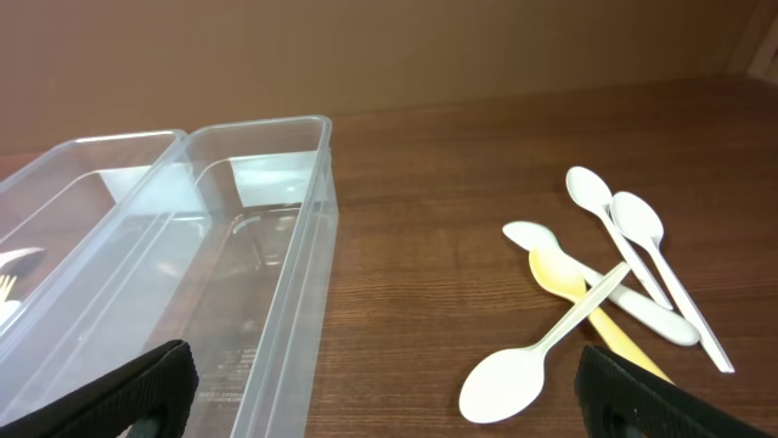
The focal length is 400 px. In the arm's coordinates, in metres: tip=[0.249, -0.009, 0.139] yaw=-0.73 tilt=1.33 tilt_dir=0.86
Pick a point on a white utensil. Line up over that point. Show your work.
White utensil: pixel (636, 218)
Where the gripper would land: below the image
Error right in the image ≈ 0.202 m
Error up in the image ≈ 0.210 m
Image right, in the arm's axes = (cos(yaw), sin(yaw)) = (cos(-0.73), sin(-0.73)) = (0.745, -0.667)
Image up, in the arm's axes = (-sin(yaw), cos(yaw)) = (0.667, 0.745)
Move = error right × image right + error up × image up = 0.202 × (0.745, -0.667) + 0.210 × (0.667, 0.745) = (0.291, 0.022) m
New position = tip + move = (0.249, -0.009) + (0.291, 0.022) = (0.540, 0.013) m
Length of the move = √(0.291² + 0.022²) = 0.292 m
Lined up already (within 0.02 m)? 0.292 ≥ 0.02, so no
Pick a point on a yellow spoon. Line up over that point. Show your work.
Yellow spoon: pixel (563, 281)
Where the gripper would land: below the image
Error right in the image ≈ 0.119 m
Error up in the image ≈ 0.148 m
Image right, in the arm's axes = (cos(yaw), sin(yaw)) = (cos(-0.73), sin(-0.73)) = (0.745, -0.667)
Image up, in the arm's axes = (-sin(yaw), cos(yaw)) = (0.667, 0.745)
Move = error right × image right + error up × image up = 0.119 × (0.745, -0.667) + 0.148 × (0.667, 0.745) = (0.187, 0.031) m
New position = tip + move = (0.249, -0.009) + (0.187, 0.031) = (0.436, 0.022) m
Length of the move = √(0.187² + 0.031²) = 0.190 m
Lined up already (within 0.02 m)? 0.190 ≥ 0.02, so no
